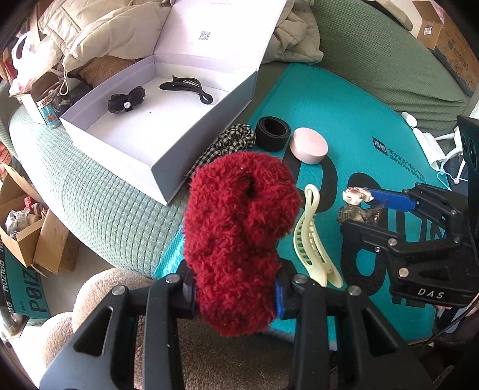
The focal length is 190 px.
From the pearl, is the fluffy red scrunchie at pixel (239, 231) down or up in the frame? down
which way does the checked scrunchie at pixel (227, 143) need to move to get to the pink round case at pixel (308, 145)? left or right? right
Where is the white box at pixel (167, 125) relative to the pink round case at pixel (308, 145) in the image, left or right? left
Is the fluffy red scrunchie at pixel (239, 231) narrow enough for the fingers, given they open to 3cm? no
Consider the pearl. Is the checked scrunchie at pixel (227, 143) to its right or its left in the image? right
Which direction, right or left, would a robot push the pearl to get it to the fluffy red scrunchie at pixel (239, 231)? right
